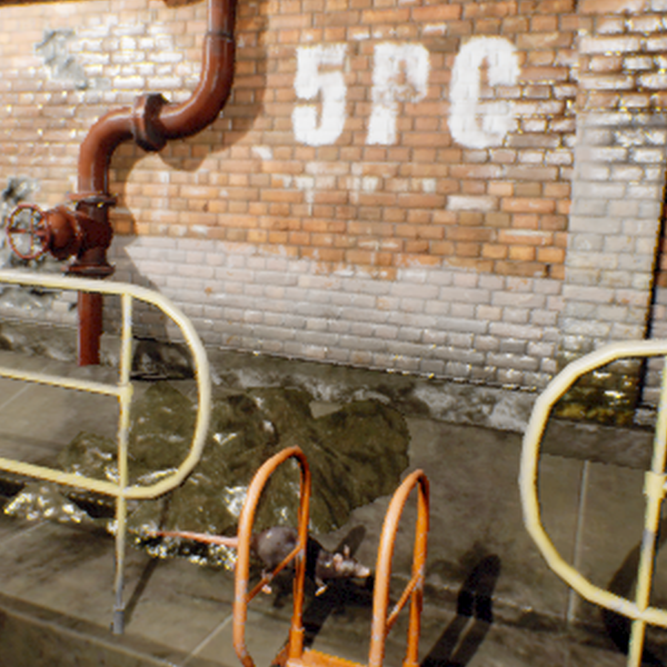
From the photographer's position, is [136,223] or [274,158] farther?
[136,223]

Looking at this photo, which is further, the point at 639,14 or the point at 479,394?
the point at 479,394

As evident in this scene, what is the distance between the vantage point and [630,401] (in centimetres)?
390

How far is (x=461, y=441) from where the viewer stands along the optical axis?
413 centimetres

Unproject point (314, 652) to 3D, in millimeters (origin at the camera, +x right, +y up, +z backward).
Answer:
(-74, -1172, -2643)

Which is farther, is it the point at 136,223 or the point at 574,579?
the point at 136,223

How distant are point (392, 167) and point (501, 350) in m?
1.30

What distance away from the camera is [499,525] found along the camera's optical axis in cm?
355

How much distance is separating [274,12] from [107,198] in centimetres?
172

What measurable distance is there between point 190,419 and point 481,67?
9.02 ft

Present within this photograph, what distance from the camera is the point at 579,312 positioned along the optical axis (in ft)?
12.9

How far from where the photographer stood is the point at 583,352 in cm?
395

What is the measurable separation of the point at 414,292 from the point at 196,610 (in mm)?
2324

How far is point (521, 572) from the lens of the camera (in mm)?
3169

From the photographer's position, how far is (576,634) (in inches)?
113

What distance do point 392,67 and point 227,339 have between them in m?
2.08

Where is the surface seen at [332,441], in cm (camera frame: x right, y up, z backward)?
(-1, -62, -415)

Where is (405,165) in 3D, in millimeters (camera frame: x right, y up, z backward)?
(437, 1034, -4367)

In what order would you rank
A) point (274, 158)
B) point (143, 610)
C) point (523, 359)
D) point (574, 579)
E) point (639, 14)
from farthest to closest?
point (274, 158), point (523, 359), point (639, 14), point (143, 610), point (574, 579)

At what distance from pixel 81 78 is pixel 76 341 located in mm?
1939

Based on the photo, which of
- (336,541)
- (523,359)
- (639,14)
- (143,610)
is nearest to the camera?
(143,610)

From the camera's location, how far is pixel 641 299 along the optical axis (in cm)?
382

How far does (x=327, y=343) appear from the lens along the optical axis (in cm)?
468
